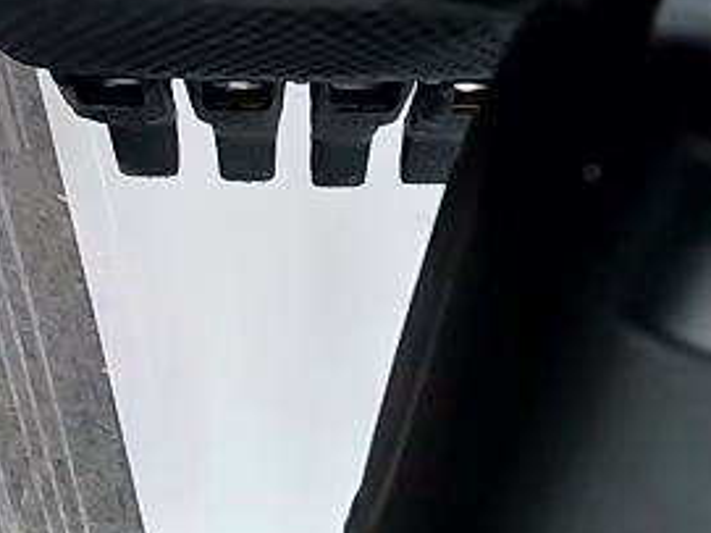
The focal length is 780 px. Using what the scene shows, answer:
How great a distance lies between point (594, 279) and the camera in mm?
45

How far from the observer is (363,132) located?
13.5 centimetres

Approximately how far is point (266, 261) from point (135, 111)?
25.4cm

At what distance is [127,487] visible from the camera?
24.40 inches

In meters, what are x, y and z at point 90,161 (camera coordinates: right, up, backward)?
(-0.185, 0.074, -0.543)

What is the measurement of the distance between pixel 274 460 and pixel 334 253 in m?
0.145

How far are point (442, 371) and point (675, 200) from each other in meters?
0.018

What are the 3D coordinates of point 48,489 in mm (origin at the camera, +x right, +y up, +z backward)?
(-237, -173, -583)

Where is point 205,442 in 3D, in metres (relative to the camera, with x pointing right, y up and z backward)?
(-0.094, -0.111, -0.485)

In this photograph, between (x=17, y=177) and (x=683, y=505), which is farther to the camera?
(x=17, y=177)

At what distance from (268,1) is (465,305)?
3.4 cm

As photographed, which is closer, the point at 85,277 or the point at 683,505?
the point at 683,505

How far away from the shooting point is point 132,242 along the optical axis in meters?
0.509

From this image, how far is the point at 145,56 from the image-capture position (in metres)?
0.082

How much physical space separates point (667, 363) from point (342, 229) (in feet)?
0.913

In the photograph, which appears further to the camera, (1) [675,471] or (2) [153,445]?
(2) [153,445]

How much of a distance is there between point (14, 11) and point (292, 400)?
330 millimetres

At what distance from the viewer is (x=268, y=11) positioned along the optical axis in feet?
0.235

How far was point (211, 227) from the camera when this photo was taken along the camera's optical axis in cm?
41.7

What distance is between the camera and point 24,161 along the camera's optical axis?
1.911 ft

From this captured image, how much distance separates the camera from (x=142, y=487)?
60.7cm
